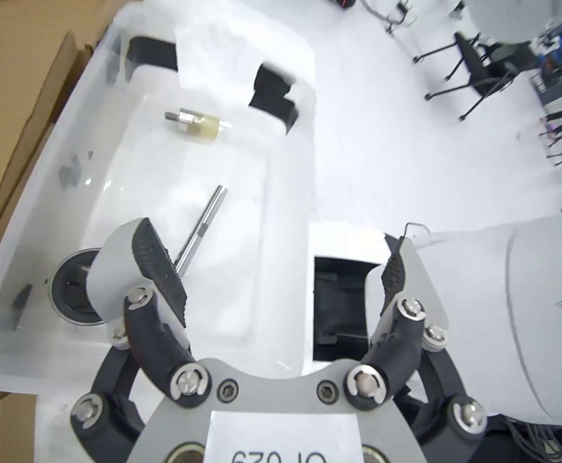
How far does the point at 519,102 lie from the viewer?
3333 millimetres

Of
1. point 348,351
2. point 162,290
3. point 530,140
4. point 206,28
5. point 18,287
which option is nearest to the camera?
point 162,290

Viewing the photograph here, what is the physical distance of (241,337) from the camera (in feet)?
0.84

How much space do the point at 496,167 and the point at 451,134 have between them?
0.82 metres

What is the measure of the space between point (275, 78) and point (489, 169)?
3149 mm

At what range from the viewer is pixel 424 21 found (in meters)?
2.77

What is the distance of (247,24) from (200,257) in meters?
0.40

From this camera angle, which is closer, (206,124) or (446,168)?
(206,124)

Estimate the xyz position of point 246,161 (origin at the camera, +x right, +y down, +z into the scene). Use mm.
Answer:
(-46, -94, 315)

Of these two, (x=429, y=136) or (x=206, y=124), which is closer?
(x=206, y=124)

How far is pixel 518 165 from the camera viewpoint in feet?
9.22

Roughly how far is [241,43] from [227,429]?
0.47 m

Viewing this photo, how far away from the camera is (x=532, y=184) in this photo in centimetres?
288.4

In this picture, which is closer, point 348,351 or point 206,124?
point 206,124

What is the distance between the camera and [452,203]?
1945 millimetres

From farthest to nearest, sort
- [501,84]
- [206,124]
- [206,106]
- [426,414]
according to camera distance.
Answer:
[501,84] → [206,106] → [206,124] → [426,414]

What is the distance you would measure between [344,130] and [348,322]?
132.1 cm

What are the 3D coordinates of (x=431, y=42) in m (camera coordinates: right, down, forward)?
(1.822, -2.286, 2.678)

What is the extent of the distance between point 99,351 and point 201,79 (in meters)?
0.34

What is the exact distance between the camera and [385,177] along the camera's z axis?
1649 mm

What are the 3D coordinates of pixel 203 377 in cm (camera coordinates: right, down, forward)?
(-2.0, 3.8, 6.1)

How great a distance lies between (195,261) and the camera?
0.25 metres

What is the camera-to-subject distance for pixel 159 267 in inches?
3.96
